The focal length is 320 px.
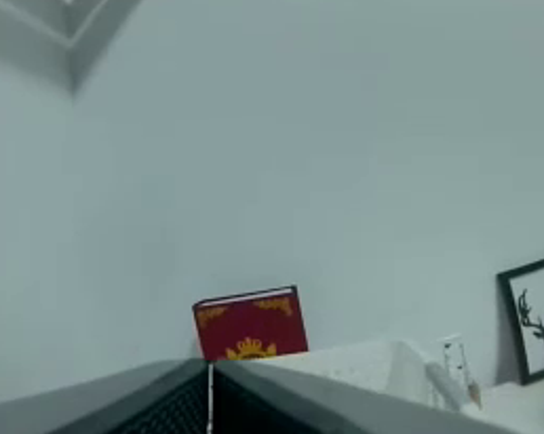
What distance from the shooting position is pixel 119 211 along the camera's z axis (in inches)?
25.08

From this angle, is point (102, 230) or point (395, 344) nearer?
point (395, 344)

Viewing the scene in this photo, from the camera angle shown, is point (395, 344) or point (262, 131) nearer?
point (395, 344)

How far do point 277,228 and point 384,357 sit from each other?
29.8cm

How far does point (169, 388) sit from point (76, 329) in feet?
1.986

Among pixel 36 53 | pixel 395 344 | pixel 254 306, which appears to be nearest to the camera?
pixel 395 344

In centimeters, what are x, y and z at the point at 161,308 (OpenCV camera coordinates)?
(-22.3, 19.3, 61.8)

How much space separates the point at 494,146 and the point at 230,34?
0.557 metres

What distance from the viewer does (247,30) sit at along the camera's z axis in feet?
1.990

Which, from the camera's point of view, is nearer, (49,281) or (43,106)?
(49,281)

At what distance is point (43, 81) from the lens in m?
0.571

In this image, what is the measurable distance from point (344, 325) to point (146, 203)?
456 mm

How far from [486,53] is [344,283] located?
52.0cm

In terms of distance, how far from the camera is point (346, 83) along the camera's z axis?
581 mm

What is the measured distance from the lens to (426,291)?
552mm

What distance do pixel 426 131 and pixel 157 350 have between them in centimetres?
68.0

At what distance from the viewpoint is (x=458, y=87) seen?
0.554m

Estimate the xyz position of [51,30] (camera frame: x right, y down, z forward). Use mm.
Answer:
(-544, -484, 613)

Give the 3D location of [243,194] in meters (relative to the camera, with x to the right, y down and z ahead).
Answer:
(-0.053, -0.042, 0.602)

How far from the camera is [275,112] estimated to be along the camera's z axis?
0.598m

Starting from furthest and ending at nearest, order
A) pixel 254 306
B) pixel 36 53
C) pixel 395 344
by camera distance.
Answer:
pixel 36 53
pixel 254 306
pixel 395 344

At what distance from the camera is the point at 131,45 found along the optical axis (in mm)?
642

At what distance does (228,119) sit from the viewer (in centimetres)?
60.9
